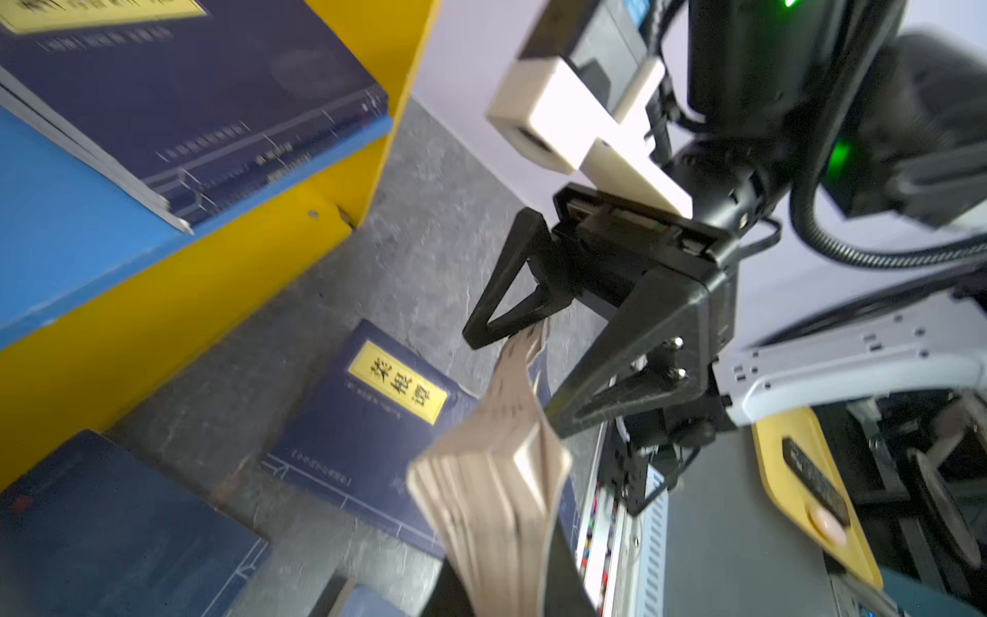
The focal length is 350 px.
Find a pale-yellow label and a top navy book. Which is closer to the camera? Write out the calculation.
Pale-yellow label: at (378, 369), depth ≈ 32.5 cm
Top navy book: at (193, 86), depth ≈ 19.3 cm
Comparison: 19.3 < 32.5
Answer: top navy book
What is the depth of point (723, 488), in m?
0.53
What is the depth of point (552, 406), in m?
0.12
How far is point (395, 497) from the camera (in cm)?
29.8
